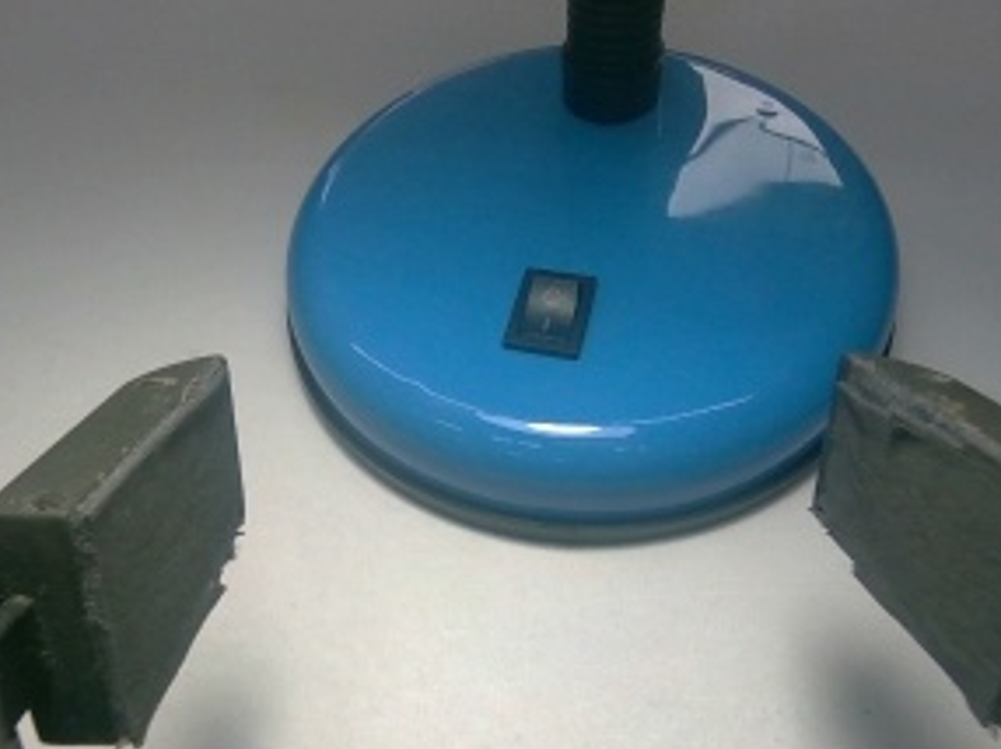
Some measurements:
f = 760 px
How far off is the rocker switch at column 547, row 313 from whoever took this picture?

~154 mm

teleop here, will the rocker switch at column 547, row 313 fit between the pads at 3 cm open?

Yes

